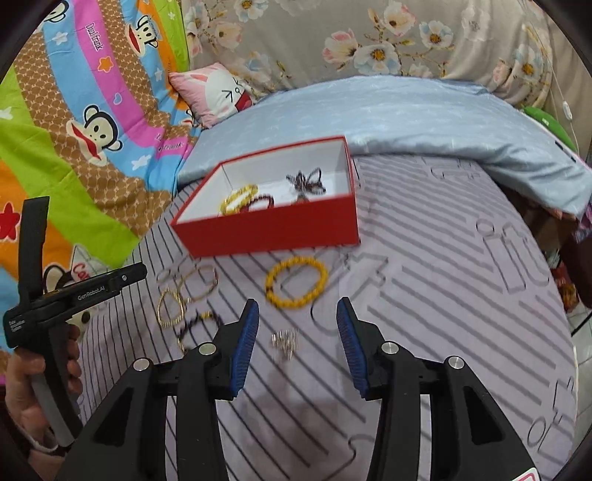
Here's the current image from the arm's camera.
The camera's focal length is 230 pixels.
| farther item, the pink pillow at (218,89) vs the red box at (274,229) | The pink pillow |
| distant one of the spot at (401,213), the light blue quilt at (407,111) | The light blue quilt at (407,111) |
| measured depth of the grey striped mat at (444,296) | 17 cm |
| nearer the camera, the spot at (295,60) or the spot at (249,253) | The spot at (249,253) |
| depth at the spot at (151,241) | 38 cm |
